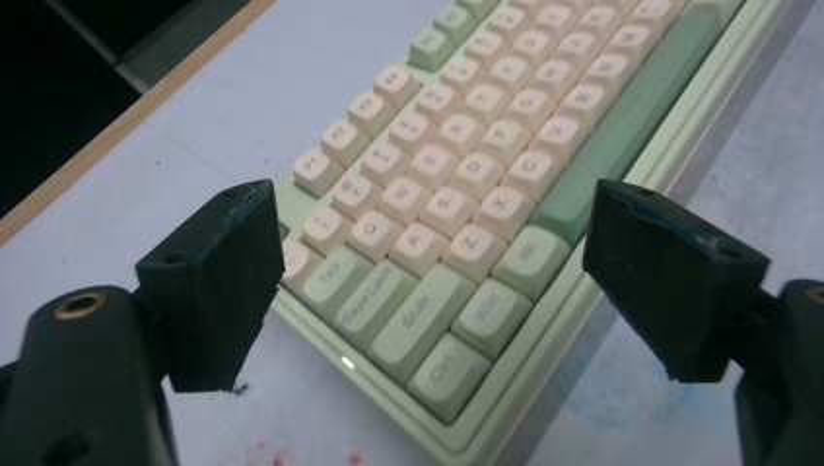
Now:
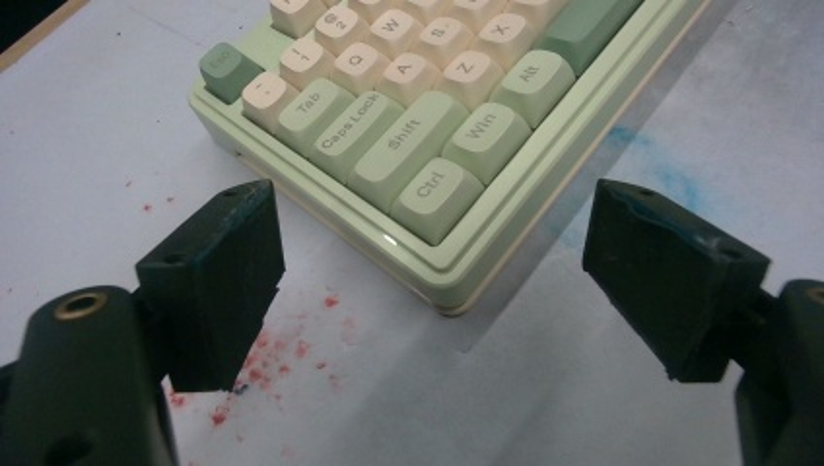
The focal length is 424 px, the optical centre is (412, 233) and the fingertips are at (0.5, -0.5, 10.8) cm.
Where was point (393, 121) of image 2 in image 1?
[407, 295]
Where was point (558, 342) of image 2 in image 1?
out of view
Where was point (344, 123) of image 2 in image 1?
[362, 295]
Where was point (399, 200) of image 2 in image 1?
[414, 381]
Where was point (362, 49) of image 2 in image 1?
[376, 217]
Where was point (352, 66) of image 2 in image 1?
[367, 236]
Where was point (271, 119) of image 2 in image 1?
[297, 287]
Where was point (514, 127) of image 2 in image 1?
[516, 308]
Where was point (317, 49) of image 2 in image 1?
[336, 217]
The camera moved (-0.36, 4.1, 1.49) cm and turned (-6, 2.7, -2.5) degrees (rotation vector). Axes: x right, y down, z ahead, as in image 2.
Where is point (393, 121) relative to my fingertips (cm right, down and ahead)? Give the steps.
Match in image 1: (407, 295)
Lens distortion: small
With the camera's turn undone = (407, 295) rotated by (6, -2.7, 2.5) degrees = (385, 250)
Parallax in y = 250 - 121 = 129 px
Pixels from centre = 250 - 233 = 17 px
Depth = (focal length · move down - pixels from centre · move ahead) / parallax = (424 · 4.1 - 17 · 1.49) / 129 = (1738.4 - 25.33) / 129 = 1713.07 / 129 = 13.3 cm
Right of the camera = (x - centre x) · depth / focal length = (393 - 412) · 13.3 / 424 = -0.6 cm
Down from the camera = (y - centre y) · depth / focal length = (121 - 233) · 13.3 / 424 = -3.5 cm
Offset = (right, down, depth) - fingertips = (-0.6, -3.5, 13.3) - (0.5, -0.5, 10.8) = (-1.1, -3.0, 2.5) cm
Between the fingers? no
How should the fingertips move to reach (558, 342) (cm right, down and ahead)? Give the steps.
Match in image 1: out of view, so can't triangulate
Depth ≈ 11.6 cm
Right of the camera = (x - centre x) · depth / focal length = (558 - 412) · 11.6 / 424 = 4.0 cm
Down from the camera = (y - centre y) · depth / focal length = (342 - 233) · 11.6 / 424 = 3.0 cm
Offset = (right, down, depth) - fingertips = (4.0, 3.0, 11.6) - (0.5, -0.5, 10.8) = (3.5, 3.5, 0.8) cm
Between the fingers? no
